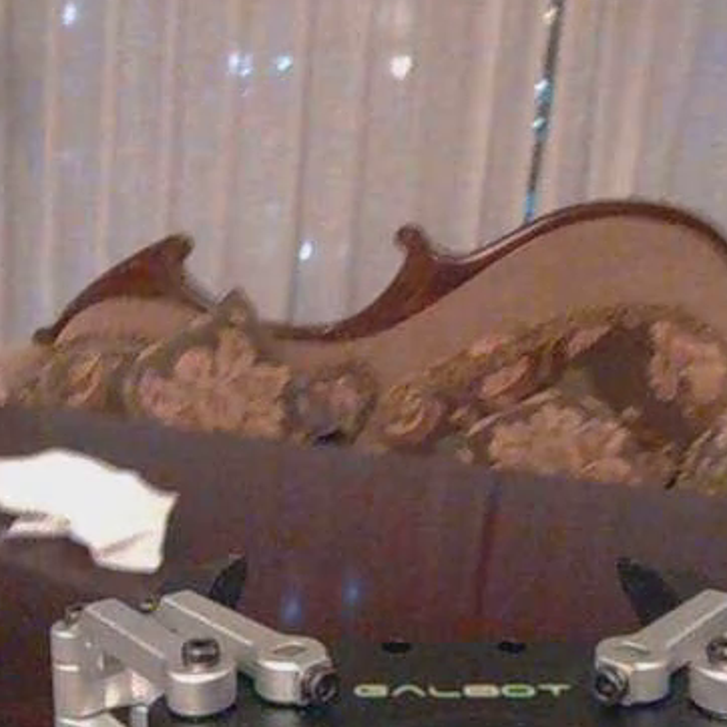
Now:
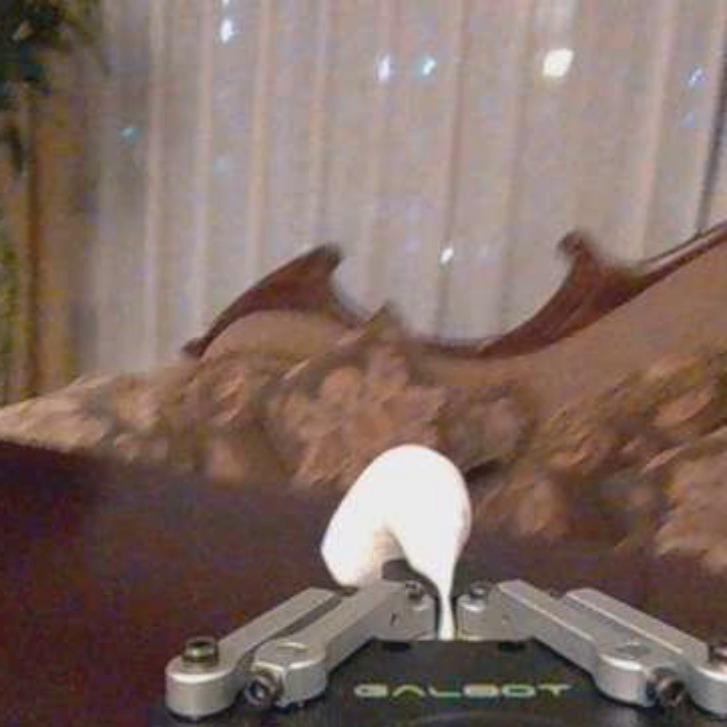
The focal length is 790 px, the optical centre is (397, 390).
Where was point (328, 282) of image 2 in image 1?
[180, 268]
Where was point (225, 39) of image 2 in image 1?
[70, 27]
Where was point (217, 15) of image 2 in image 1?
[62, 3]
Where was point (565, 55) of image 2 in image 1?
[404, 60]
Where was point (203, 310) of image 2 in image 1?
[52, 299]
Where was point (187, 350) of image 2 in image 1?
[36, 338]
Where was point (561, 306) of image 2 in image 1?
[398, 292]
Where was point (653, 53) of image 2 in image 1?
[482, 63]
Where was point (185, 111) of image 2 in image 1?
[30, 98]
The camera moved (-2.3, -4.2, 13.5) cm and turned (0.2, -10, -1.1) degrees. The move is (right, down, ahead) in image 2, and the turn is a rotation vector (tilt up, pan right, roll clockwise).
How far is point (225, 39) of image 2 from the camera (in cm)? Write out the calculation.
Same point in image 1: (70, 27)
Lens distortion: small
Corrected for the turn = (70, 27) rotated by (-0.2, 10, 1.1) degrees = (229, 45)
Disparity in y = 45 - 39 = 6 px, too small to triangulate
Depth by eye ~ 241.3 cm
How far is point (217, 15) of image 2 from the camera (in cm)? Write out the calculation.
Same point in image 1: (62, 3)
Lens distortion: small
Corrected for the turn = (62, 3) rotated by (-0.2, 10, 1.1) degrees = (222, 23)
Disparity in y = 23 - 15 = 8 px, too small to triangulate
Depth by eye ~ 240.5 cm
